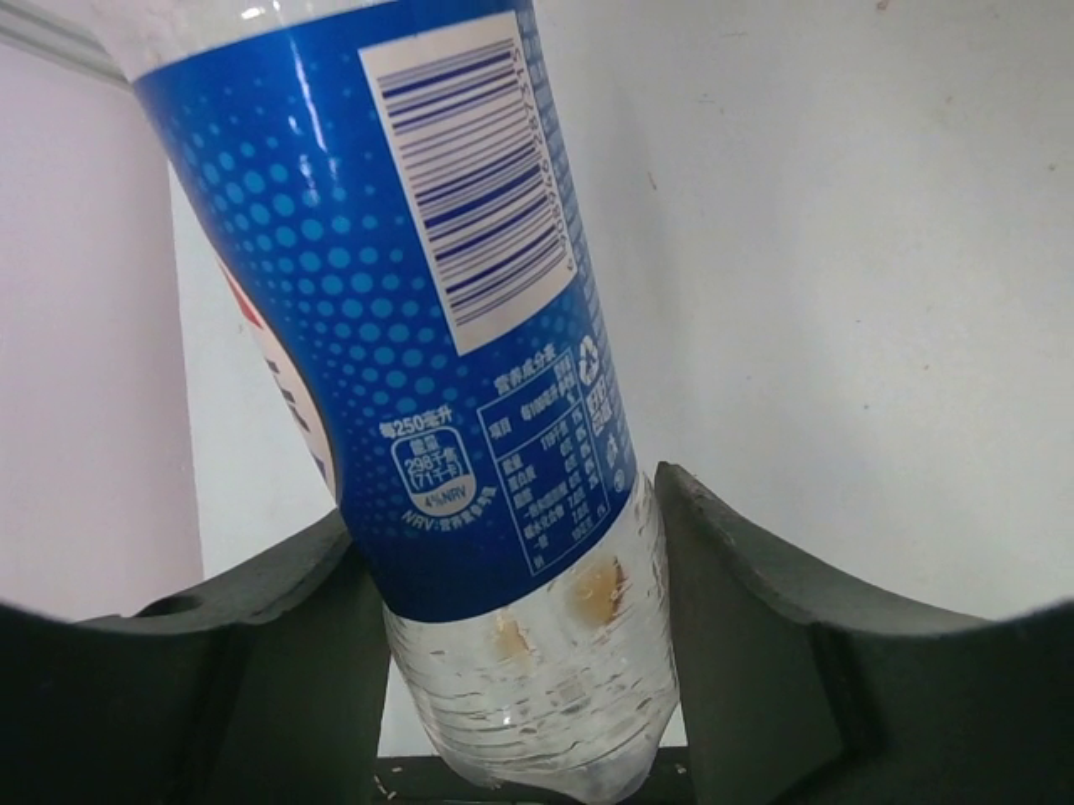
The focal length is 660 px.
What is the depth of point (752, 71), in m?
0.275
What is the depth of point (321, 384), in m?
0.085
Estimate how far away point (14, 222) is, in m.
0.583
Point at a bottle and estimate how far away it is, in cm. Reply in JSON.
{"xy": [366, 151], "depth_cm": 7.0}
